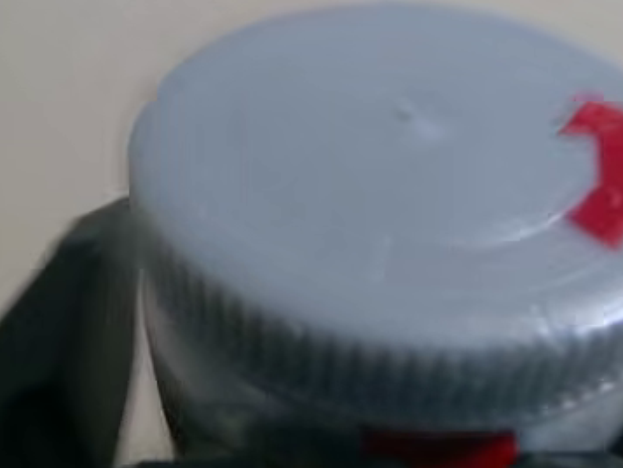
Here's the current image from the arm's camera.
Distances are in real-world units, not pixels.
distance from point (x=299, y=318) to point (x=407, y=53) is roughly 3.7 cm
The range from the camera to point (x=407, y=53) is 7.8 cm.
The distance from point (x=395, y=446) to point (x=253, y=428) is 1.3 cm.
Point (x=173, y=49) appears at a camera distance of 27.3 cm.
The depth at point (x=578, y=156) is 6.8 cm.
From the viewpoint of this photo, point (x=213, y=95) is 7.2 cm away.
The distance between the lens and point (x=395, y=446) is 6.5 cm.
The picture puts point (x=253, y=428) at a depth of 6.7 cm.
